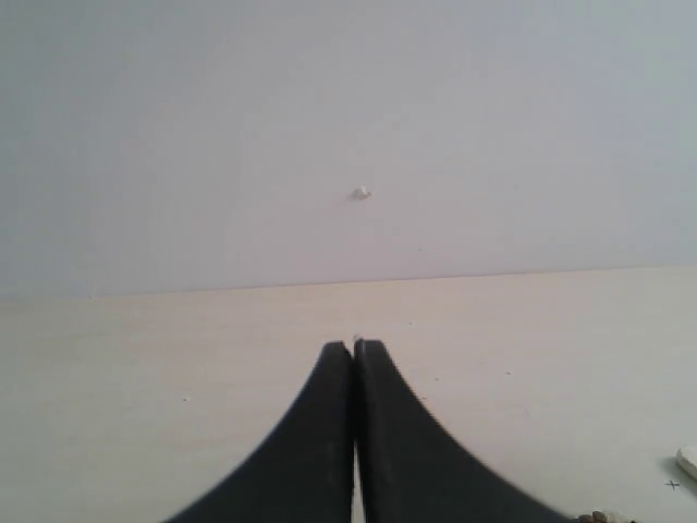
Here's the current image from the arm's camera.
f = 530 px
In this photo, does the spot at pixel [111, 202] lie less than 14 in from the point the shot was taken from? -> no
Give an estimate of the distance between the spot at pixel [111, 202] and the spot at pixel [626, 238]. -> roughly 27.3 in
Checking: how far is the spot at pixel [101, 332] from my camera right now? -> roughly 23.2 in
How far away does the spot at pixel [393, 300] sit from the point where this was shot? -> roughly 26.8 in
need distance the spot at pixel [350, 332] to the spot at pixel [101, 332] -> roughly 10.7 in
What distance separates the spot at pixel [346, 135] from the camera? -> roughly 25.4 in
